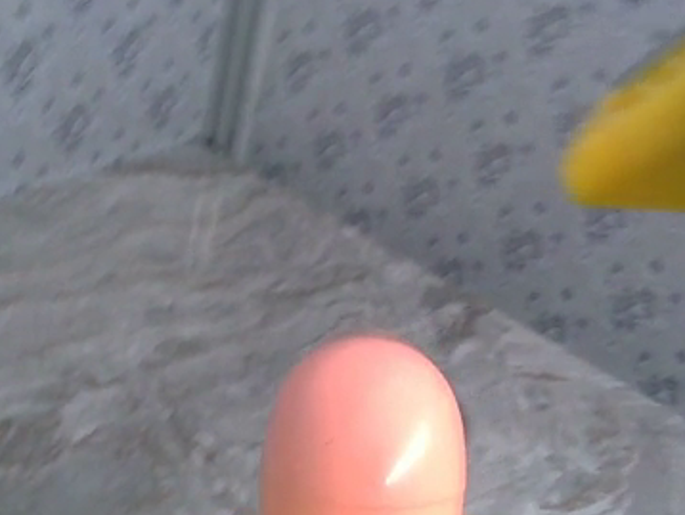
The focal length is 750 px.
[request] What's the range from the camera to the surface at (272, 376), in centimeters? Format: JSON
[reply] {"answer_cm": 52.9}
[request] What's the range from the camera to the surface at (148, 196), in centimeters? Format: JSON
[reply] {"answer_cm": 69.3}
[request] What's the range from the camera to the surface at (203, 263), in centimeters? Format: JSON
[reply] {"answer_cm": 62.5}
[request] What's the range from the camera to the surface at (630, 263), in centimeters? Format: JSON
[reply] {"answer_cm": 69.0}
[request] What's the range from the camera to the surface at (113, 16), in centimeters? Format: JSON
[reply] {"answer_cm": 67.7}
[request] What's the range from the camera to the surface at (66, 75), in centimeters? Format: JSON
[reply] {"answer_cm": 65.9}
